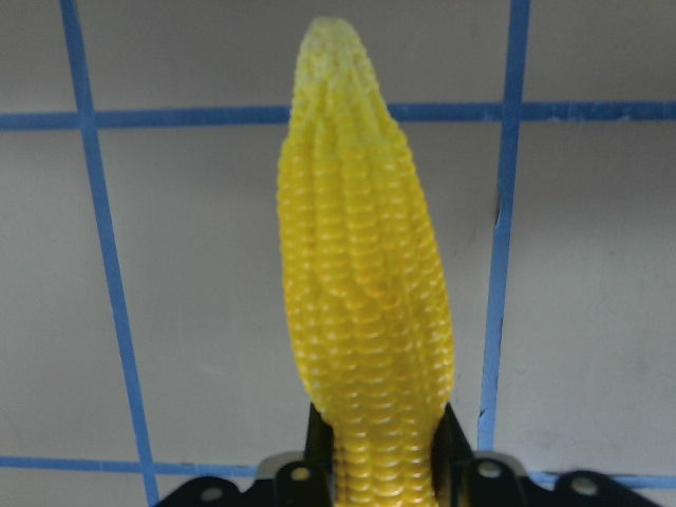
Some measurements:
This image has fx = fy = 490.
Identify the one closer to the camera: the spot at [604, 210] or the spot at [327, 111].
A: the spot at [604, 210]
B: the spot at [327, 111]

B

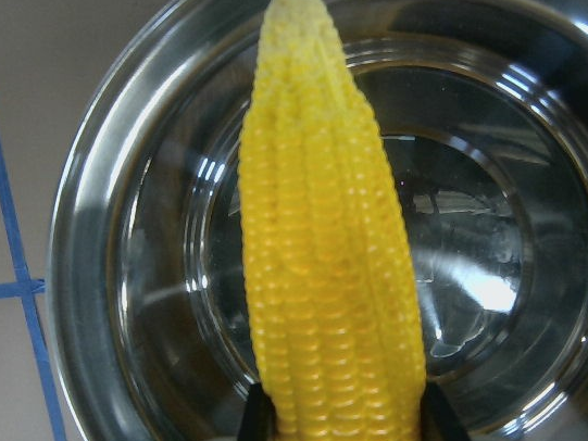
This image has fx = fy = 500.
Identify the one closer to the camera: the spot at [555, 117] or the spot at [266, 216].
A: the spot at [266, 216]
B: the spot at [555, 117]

A

